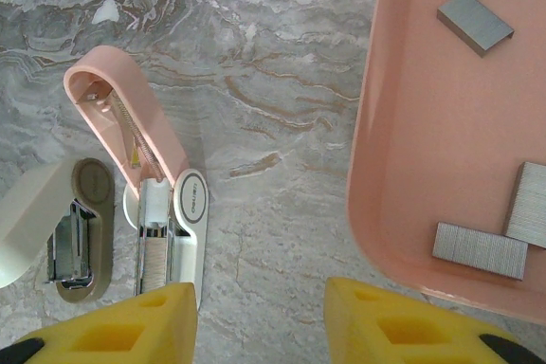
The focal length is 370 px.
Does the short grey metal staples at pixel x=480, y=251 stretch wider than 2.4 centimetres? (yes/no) no
